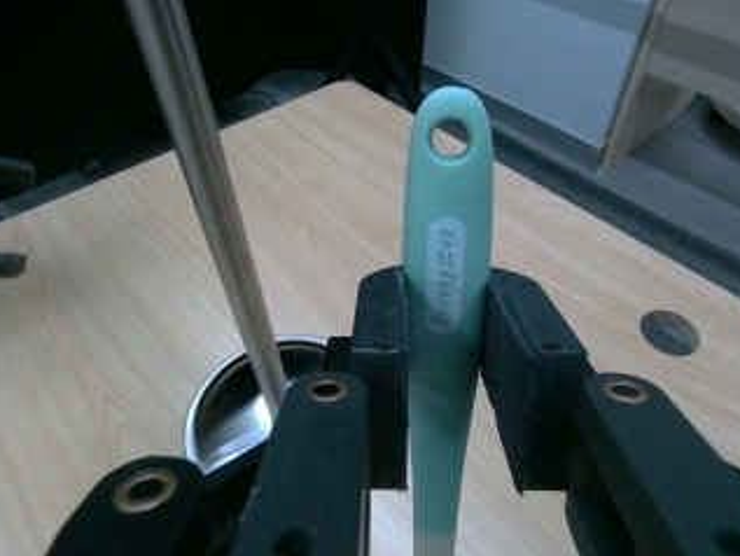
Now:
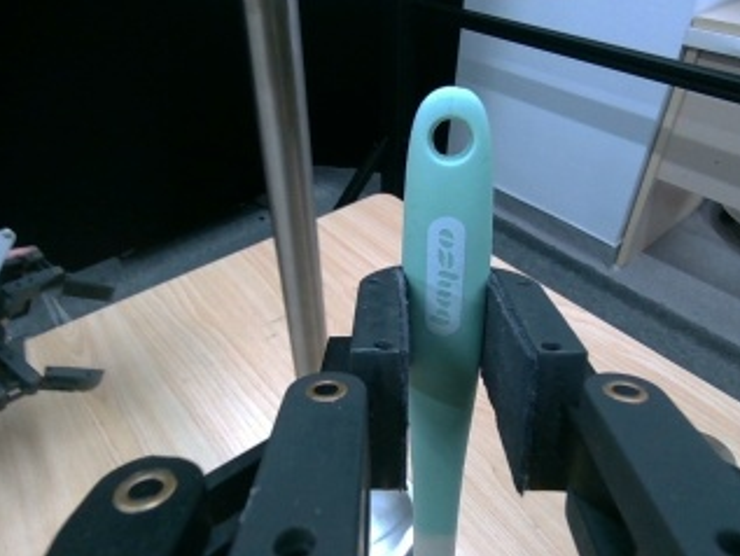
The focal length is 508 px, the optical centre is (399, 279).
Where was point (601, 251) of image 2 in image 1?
[585, 153]
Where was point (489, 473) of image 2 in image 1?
hidden
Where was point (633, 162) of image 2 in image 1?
[621, 54]
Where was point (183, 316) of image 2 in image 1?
[127, 211]
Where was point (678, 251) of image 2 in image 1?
[664, 153]
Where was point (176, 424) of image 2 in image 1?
[120, 318]
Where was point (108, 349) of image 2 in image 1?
[45, 245]
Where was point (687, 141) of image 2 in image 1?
[679, 28]
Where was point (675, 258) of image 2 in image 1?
[661, 160]
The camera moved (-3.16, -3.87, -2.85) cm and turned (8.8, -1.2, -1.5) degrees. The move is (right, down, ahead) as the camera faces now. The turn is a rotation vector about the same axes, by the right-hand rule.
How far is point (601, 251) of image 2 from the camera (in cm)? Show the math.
Match in image 1: (585, 153)
Lens distortion: small
Without the rotation = (585, 153) rotated by (-8.8, 1.2, 1.5) degrees = (595, 238)
Disparity in y = 238 - 251 = -13 px
Pixels from centre = 238 - 279 = -41 px
Depth = (focal length * move down - pixels from centre * move ahead) / disparity = (508 * (-3.87) - (-41) * (-2.85)) / (-13) = (-1965.96 - 116.85) / (-13) = -2082.81 / (-13) = 160.2 cm
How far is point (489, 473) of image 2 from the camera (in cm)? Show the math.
Match in image 1: hidden, so can't triangulate
Estimated depth: about 43.3 cm
